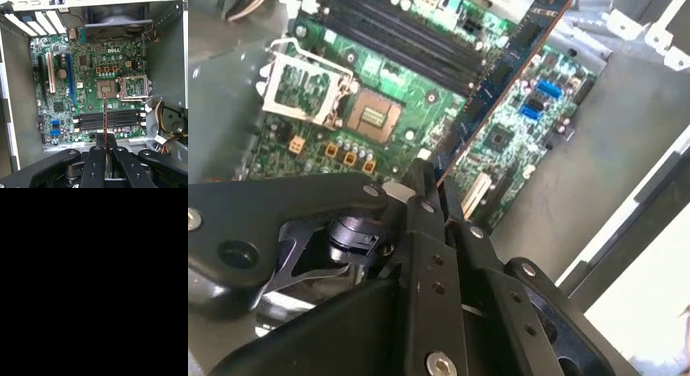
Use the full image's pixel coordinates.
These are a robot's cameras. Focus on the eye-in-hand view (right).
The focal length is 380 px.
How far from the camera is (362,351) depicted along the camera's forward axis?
0.067 metres

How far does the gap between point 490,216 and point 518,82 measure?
0.133 meters

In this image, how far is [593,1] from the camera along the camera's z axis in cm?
19.1

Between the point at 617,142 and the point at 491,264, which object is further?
the point at 617,142

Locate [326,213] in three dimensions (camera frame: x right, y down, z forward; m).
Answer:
(-0.028, 0.006, 0.095)

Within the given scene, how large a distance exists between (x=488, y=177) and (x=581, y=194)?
9.5 cm

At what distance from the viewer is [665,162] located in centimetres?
20.4

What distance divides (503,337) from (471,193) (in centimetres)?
29.2

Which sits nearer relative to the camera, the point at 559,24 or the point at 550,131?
the point at 559,24

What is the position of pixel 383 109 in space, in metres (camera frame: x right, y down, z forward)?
(-0.048, -0.069, 0.332)

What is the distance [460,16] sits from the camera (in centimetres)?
30.3

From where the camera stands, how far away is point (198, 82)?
19.6 cm

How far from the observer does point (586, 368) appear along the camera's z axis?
92mm

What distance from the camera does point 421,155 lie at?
356 mm

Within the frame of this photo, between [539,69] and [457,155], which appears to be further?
[539,69]

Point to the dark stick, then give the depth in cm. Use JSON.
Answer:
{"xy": [504, 72], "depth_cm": 14.5}

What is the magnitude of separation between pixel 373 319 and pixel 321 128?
29.0 cm

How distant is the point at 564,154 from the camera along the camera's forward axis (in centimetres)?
34.1
